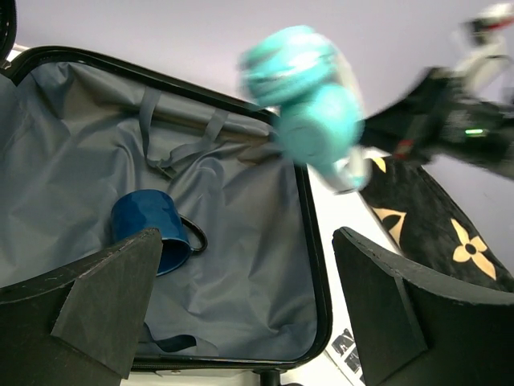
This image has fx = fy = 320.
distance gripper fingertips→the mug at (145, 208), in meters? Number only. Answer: 0.281
